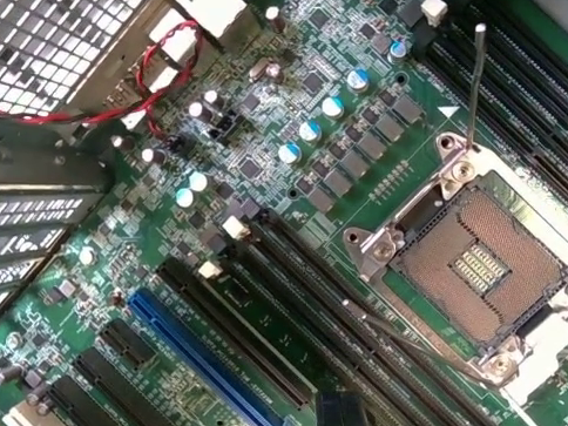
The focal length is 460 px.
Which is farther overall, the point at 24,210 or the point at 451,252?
the point at 451,252

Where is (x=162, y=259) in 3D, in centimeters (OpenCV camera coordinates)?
(-5.7, 2.2, 21.7)

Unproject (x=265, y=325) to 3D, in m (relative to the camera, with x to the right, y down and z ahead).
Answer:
(-0.007, 0.046, 0.188)

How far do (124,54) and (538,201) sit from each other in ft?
0.586

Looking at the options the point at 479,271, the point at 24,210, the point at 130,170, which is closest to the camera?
the point at 24,210

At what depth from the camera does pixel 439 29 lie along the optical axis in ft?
0.586

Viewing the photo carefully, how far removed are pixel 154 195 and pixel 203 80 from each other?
0.186ft

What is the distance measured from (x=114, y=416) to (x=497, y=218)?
20.1 cm

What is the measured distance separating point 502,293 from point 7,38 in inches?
7.93

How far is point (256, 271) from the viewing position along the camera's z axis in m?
0.205

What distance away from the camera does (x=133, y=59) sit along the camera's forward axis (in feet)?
0.632

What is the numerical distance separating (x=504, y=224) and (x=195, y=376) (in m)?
0.156

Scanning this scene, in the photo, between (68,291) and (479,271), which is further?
(68,291)

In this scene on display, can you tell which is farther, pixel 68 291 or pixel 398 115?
pixel 68 291

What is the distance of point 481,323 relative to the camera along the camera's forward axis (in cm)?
19.4

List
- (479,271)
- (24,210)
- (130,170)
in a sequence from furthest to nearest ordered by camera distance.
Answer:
(130,170) > (479,271) > (24,210)

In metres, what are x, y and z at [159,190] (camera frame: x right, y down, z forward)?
(-0.057, -0.010, 0.216)

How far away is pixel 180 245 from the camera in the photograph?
0.705ft

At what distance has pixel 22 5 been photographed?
0.439 feet

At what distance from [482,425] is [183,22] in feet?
0.681

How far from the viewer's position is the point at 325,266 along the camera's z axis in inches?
7.88

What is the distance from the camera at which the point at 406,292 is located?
7.87 inches

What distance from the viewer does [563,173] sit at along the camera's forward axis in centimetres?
18.6
